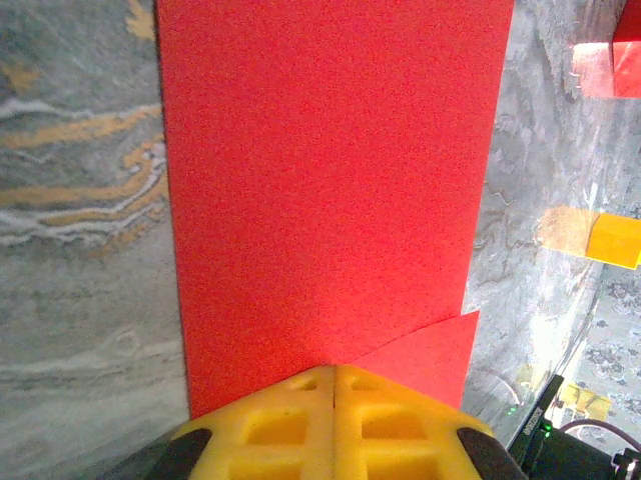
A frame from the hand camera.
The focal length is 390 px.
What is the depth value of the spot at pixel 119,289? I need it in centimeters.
5.2 cm

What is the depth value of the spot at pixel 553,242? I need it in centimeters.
24.3 cm

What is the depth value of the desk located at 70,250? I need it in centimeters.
4.6 cm

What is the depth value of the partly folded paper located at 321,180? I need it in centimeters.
7.4 cm

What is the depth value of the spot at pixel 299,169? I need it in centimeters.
6.9 cm

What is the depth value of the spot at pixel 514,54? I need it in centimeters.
12.5 cm

